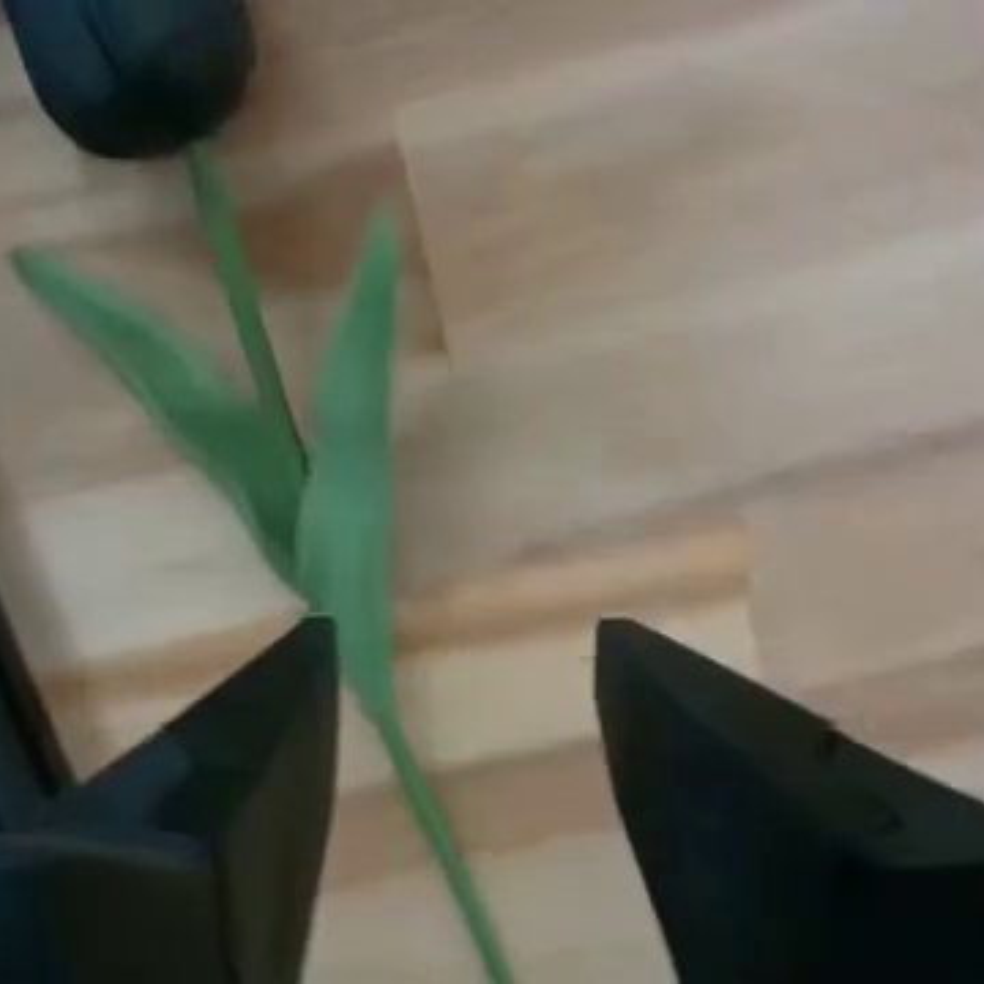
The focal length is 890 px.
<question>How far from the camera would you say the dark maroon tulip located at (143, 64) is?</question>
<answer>It's roughly 5.3 inches from the lens.</answer>
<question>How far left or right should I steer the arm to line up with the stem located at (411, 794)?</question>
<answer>Maybe 0.2 inches left.</answer>
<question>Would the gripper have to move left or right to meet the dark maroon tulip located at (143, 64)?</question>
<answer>Pretty sure it's left.</answer>
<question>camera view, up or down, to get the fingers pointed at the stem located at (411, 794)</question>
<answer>It has to go down to point at the stem located at (411, 794).</answer>
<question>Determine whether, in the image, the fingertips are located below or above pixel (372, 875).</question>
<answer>The fingertips appear above pixel (372, 875) in the image.</answer>
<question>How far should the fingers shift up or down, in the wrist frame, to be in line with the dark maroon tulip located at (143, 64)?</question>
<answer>Looks like 2.8 inches up.</answer>
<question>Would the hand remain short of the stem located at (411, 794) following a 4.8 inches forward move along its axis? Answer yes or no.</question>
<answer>no</answer>
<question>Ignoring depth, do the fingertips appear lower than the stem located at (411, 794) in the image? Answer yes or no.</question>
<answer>No.</answer>
